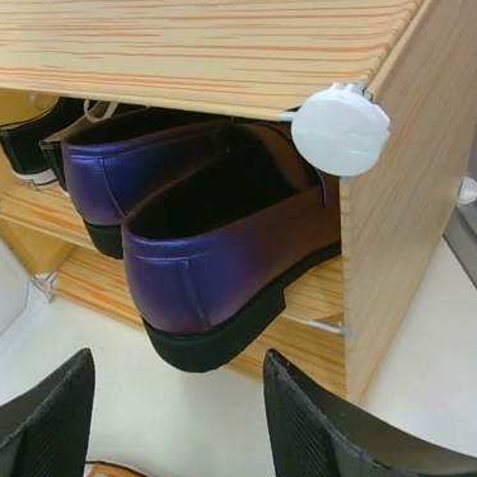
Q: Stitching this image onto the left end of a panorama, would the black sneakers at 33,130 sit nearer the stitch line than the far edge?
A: No.
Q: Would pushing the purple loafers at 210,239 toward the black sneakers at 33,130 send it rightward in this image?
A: No.
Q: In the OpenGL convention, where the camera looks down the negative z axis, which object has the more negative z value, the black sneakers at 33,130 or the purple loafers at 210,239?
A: The black sneakers.
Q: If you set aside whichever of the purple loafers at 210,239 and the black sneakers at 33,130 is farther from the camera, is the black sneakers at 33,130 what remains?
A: No.
